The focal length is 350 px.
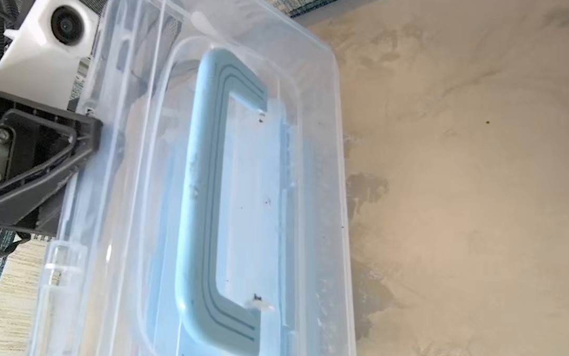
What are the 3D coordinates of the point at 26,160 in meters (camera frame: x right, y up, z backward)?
(-0.138, 0.009, -0.171)

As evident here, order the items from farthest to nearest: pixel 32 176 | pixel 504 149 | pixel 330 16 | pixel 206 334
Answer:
pixel 330 16
pixel 504 149
pixel 32 176
pixel 206 334

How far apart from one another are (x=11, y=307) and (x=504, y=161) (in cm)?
83.8

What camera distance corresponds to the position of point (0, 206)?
156 mm

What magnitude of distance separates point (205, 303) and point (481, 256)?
0.648 feet

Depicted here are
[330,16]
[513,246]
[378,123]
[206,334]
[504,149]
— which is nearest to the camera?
[206,334]

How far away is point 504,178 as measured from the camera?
262 mm

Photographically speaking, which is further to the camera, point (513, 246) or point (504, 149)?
point (504, 149)

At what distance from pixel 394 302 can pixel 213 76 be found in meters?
0.203

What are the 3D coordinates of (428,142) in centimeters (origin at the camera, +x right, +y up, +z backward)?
(10.9, 2.5, -30.1)

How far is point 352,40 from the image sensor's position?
0.389 m

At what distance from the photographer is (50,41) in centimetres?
20.1

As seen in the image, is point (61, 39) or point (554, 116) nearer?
point (61, 39)

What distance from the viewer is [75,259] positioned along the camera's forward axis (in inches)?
5.61

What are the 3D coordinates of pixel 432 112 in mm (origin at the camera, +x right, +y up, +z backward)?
(113, 48, -308)

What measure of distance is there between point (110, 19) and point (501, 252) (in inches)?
10.44

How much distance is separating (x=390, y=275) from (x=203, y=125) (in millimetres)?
194

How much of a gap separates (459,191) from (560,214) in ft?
0.180

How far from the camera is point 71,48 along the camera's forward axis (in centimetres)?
21.1

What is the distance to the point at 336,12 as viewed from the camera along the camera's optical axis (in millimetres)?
431

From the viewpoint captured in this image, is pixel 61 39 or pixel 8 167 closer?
pixel 8 167

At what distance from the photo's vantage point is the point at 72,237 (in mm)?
148

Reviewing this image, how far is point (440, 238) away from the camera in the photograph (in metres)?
0.270
